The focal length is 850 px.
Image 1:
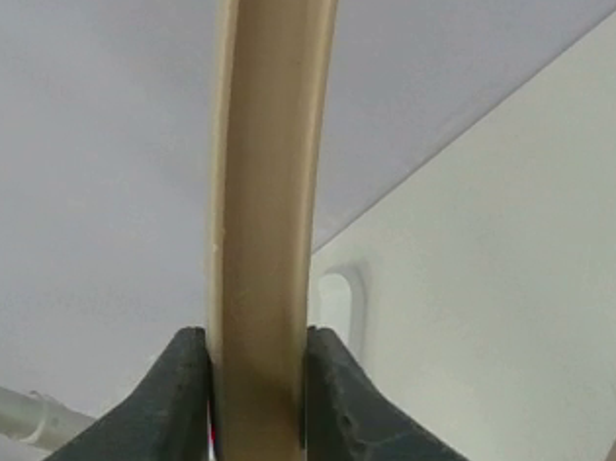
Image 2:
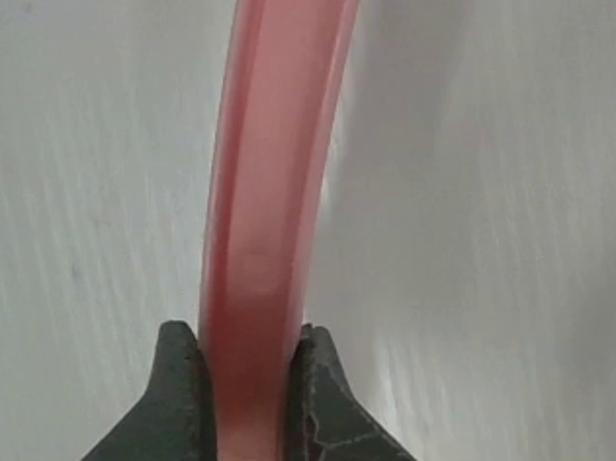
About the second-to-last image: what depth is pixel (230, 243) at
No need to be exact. 11cm.
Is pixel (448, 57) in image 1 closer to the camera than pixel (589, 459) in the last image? No.
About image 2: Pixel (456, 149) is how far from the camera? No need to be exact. 16cm.
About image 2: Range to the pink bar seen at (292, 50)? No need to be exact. 11cm.
